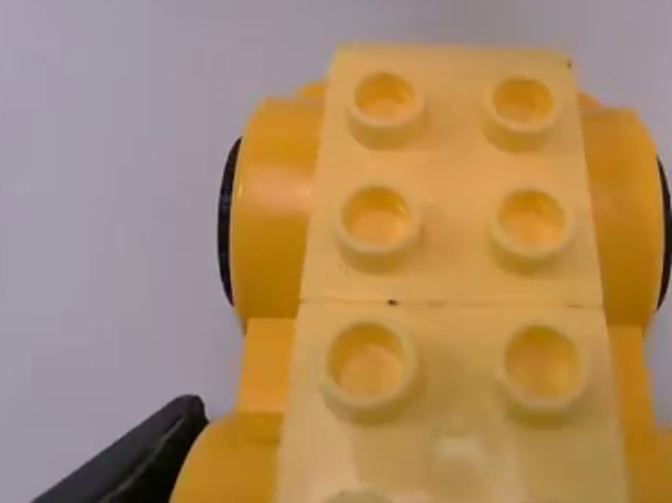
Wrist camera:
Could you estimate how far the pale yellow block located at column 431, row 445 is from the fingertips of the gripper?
~3.3 cm
